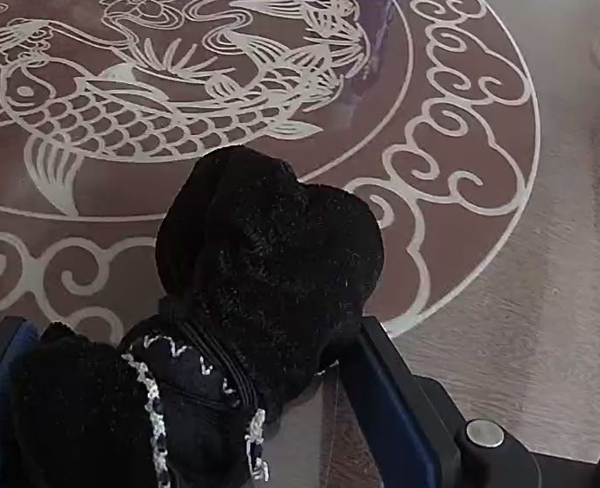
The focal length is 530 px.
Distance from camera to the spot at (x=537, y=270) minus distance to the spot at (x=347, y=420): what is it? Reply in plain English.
0.033 metres behind.
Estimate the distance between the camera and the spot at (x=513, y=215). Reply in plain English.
Depth: 0.167 metres.
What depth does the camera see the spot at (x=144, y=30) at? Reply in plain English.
The spot at (x=144, y=30) sits about 0.190 metres away.
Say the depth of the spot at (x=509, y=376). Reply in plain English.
Estimated at 0.136 metres.
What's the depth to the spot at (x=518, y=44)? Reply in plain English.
0.225 metres, roughly.
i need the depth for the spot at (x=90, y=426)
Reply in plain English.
That's 0.082 metres.
